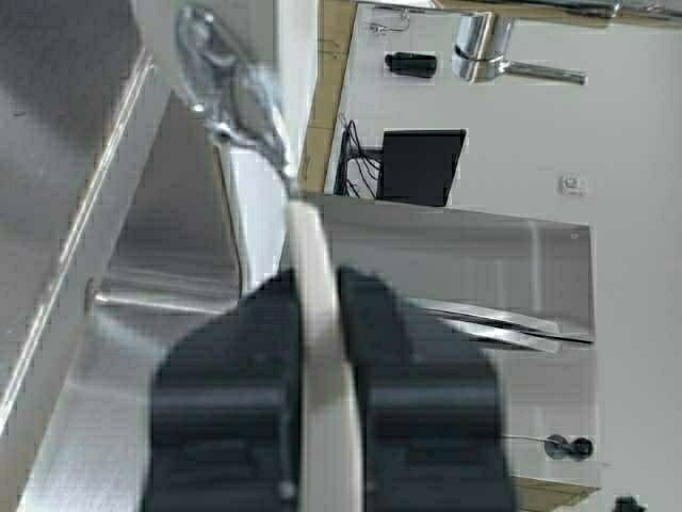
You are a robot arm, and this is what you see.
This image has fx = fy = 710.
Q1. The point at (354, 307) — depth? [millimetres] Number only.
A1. 110

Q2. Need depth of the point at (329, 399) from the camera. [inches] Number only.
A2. 4.4

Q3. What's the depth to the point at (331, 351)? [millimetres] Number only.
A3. 113

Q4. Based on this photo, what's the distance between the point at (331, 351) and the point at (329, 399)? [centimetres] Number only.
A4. 0.8

